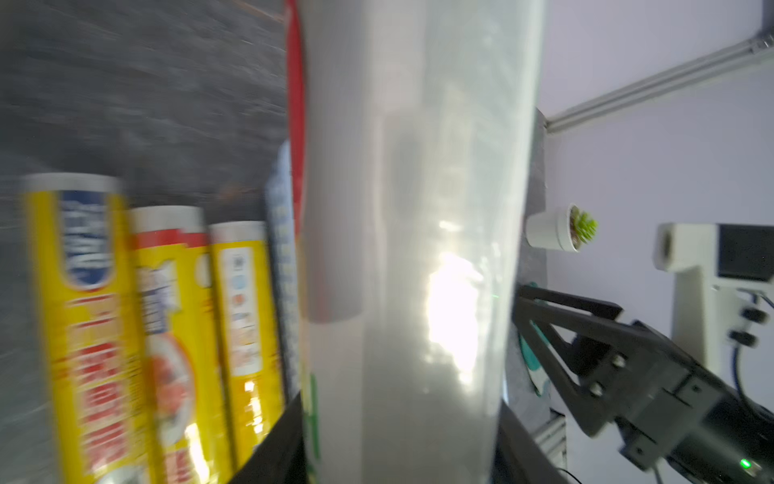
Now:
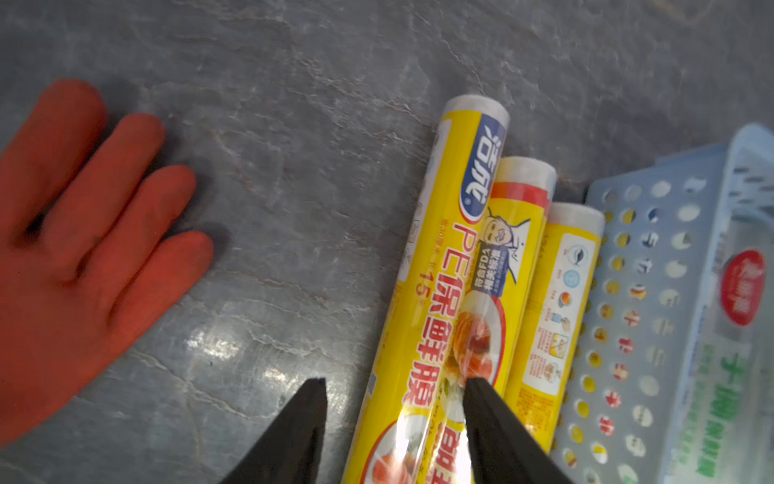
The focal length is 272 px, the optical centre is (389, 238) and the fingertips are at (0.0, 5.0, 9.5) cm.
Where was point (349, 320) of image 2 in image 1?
[21, 429]
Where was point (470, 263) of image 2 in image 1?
[121, 320]
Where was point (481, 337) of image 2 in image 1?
[164, 371]
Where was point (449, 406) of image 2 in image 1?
[163, 436]
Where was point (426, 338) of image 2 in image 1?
[91, 408]
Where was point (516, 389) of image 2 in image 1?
[232, 382]
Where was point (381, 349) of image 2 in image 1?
[55, 440]
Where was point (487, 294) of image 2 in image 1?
[155, 335]
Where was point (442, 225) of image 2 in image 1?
[56, 308]
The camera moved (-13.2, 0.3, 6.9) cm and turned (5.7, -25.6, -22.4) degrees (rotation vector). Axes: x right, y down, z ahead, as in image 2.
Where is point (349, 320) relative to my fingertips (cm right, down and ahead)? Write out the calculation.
In image 1: (21, 429)
Lens distortion: small
Corrected for the turn = (21, 429) rotated by (-5.7, 25.6, 22.4) degrees = (207, 303)
Parallax in x = 207 − 349 = -142 px
Pixels from centre = 207 − 389 = -182 px
Depth = (focal length × move right − pixels from centre × move ahead) ÷ parallax = (272 × (-13.2) − (-182) × 6.9) ÷ (-142) = (-3590.4 − (-1255.8)) ÷ (-142) = -2334.6 ÷ (-142) = 16.4 cm
Right of the camera ≈ -2.4 cm
Down from the camera ≈ 4.7 cm
Offset = (right, down, depth) − fingertips = (-2.4, 4.7, 16.4) − (0.0, 5.0, 9.5) = (-2.4, -0.3, 6.9) cm
If I closed now, would that point be between the fingertips? no
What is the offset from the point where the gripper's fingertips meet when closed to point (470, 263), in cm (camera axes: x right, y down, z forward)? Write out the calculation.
In image 1: (121, 320)
Lens distortion: small
Corrected for the turn = (121, 320) rotated by (-5.7, 25.6, 22.4) degrees = (280, 262)
Parallax in x = 280 − 470 = -190 px
Pixels from centre = 280 − 389 = -109 px
Depth = (focal length × move right − pixels from centre × move ahead) ÷ parallax = (272 × (-13.2) − (-109) × 6.9) ÷ (-190) = (-3590.4 − (-752.1)) ÷ (-190) = -2838.3 ÷ (-190) = 14.9 cm
Right of the camera = (x − centre x) × depth ÷ focal length = (470 − 389) × 14.9 ÷ 272 = 4.4 cm
Down from the camera = (y − centre y) × depth ÷ focal length = (263 − 238) × 14.9 ÷ 272 = 1.4 cm
Offset = (right, down, depth) − fingertips = (4.4, 1.4, 14.9) − (0.0, 5.0, 9.5) = (4.4, -3.6, 5.4) cm
If I closed now, would that point be between the fingertips? no
